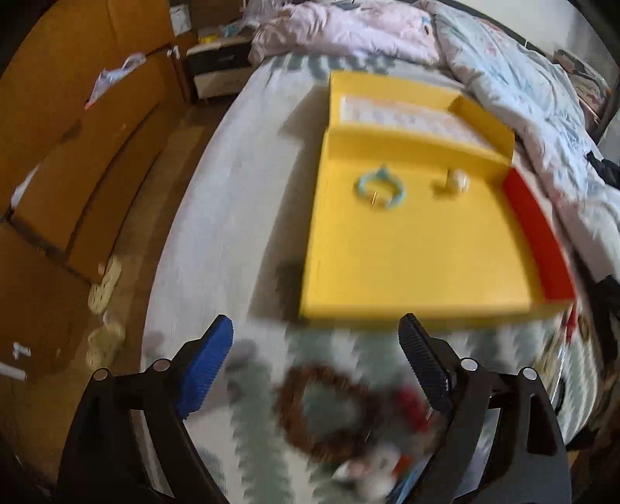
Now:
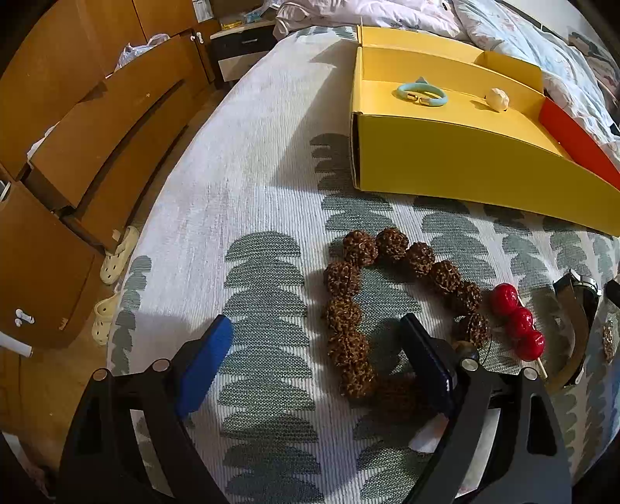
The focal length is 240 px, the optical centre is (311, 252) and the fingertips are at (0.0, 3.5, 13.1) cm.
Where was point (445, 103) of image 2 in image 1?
[402, 202]
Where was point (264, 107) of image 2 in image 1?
[235, 202]
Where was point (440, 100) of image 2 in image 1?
[397, 199]
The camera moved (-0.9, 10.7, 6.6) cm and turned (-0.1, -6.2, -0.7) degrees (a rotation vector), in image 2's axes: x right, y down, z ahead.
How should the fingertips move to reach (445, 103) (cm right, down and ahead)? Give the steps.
Match in image 1: (402, 202)
Lens distortion: too large to triangulate
Estimated depth ≈ 20.5 cm
Right of the camera ≈ 15.5 cm
Down from the camera ≈ -17.3 cm
From the fingertips = (right, down, depth) - fingertips = (15.5, -17.3, 20.5) - (0.0, 3.5, 13.1) = (15.5, -20.8, 7.4) cm
Would closing now pinch that exact spot? no
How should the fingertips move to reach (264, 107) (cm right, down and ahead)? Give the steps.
Match in image 1: (235, 202)
Lens distortion: too large to triangulate
Estimated depth ≈ 23.4 cm
Right of the camera ≈ -5.3 cm
Down from the camera ≈ -16.6 cm
From the fingertips = (right, down, depth) - fingertips = (-5.3, -16.6, 23.4) - (0.0, 3.5, 13.1) = (-5.3, -20.1, 10.3) cm
Would closing now pinch that exact spot? no
